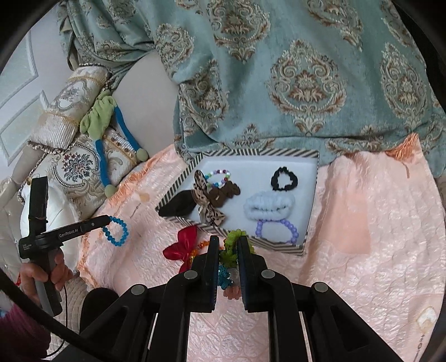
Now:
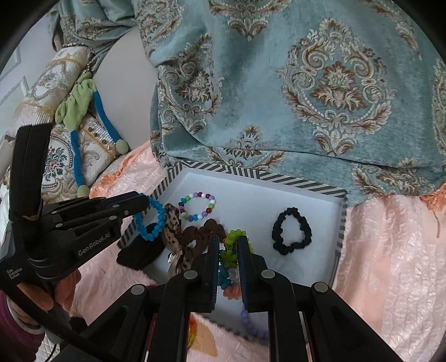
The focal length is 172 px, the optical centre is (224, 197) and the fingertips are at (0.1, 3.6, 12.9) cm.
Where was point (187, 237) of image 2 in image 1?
[212, 194]
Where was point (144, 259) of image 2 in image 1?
[180, 211]
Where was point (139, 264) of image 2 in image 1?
[177, 213]
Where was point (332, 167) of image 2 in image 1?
[310, 143]
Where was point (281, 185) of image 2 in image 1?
[274, 157]
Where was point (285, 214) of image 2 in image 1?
[278, 171]
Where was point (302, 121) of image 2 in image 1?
[285, 115]
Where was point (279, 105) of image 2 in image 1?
[268, 106]
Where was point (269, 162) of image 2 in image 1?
[266, 145]
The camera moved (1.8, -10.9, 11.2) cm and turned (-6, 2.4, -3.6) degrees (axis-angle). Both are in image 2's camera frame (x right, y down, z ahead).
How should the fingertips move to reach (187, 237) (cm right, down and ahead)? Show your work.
In image 1: (212, 194)
Lens distortion: small
Without the rotation = (212, 194) rotated by (6, -2.4, 3.6) degrees = (205, 175)
Shift in y = 175 - 237 = -62 px
Pixels from centre = 175 - 197 = -22 px
Depth = (focal length · move down - pixels from centre · move ahead) / shift = (172 · (-10.9) - (-22) · 11.2) / (-62) = (-1874.8 - (-246.4)) / (-62) = -1628.4 / (-62) = 26.3 cm
Right of the camera ≈ -5.9 cm
Down from the camera ≈ 6.2 cm
From the fingertips = (right, down, depth) - fingertips = (-5.9, 6.2, 26.3) - (0.1, 3.6, 12.9) = (-6.0, 2.6, 13.4) cm
Between the fingers? no
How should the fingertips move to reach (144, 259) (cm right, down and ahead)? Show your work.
In image 1: (180, 211)
Lens distortion: too large to triangulate
Depth ≈ 22.7 cm
Right of the camera ≈ -12.1 cm
Down from the camera ≈ 9.2 cm
From the fingertips = (right, down, depth) - fingertips = (-12.1, 9.2, 22.7) - (0.1, 3.6, 12.9) = (-12.2, 5.6, 9.8) cm
Between the fingers? no
